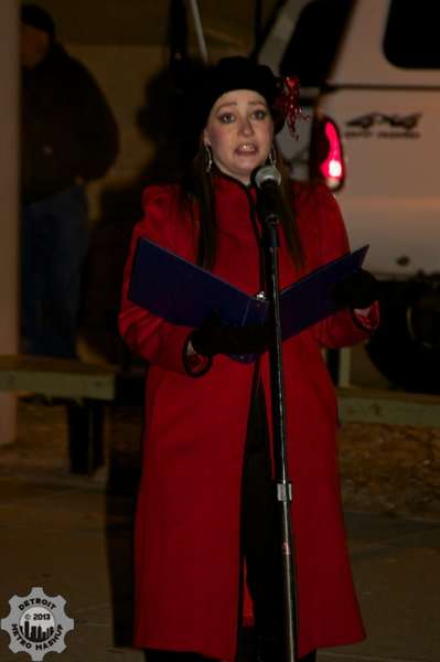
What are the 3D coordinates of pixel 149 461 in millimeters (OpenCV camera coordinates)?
(-166, 308, 5744)

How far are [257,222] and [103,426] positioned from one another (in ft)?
18.9

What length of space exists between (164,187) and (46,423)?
7.12m

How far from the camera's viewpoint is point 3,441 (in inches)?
473

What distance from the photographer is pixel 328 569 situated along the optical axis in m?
5.74

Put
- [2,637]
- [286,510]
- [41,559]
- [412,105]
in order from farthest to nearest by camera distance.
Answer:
[412,105], [41,559], [2,637], [286,510]

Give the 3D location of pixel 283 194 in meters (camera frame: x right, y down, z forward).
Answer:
(0.15, -0.32, 5.75)

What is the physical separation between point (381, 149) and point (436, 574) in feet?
10.6

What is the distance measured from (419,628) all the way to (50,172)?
676 centimetres

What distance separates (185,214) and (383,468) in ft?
19.4

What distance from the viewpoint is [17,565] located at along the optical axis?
9.01 meters

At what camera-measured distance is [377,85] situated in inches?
462

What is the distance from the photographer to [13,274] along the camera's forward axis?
12.1m

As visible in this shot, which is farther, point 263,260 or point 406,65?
point 406,65

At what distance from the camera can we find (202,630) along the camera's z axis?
5.63 meters

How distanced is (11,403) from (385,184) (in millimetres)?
2110

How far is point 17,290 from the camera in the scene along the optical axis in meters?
12.2

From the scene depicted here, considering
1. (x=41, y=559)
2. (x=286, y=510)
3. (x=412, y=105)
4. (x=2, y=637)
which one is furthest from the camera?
(x=412, y=105)

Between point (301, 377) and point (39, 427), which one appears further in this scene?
point (39, 427)

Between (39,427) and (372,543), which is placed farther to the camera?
(39,427)

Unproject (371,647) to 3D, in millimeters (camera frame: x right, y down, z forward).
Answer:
(487, 1018, 7850)

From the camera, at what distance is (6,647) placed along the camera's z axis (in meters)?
7.63

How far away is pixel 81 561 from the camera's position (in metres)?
9.19
